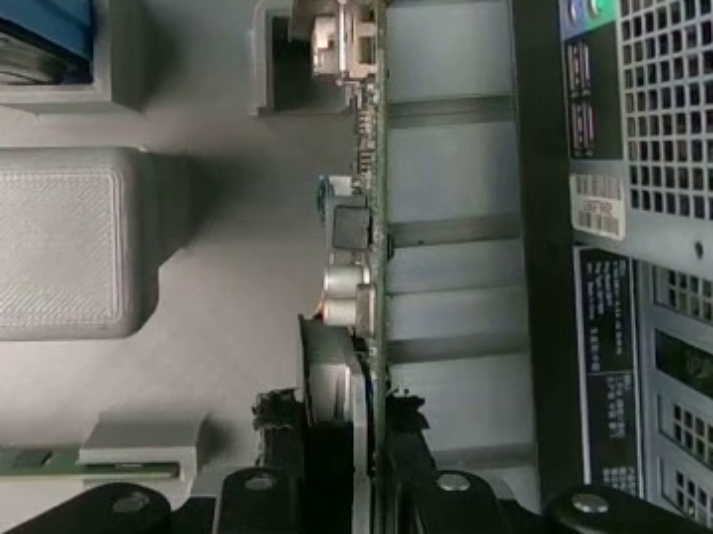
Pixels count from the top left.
Pixel (487, 141) sits 26 centimetres from the camera.
Pixel (561, 417) lies at roughly 26 centimetres from the camera.
The direct distance between pixel (640, 56) and pixel (281, 116) works out to 11 centimetres.
Pixel (561, 417) lies at a distance from pixel (487, 141) of about 9 centimetres.
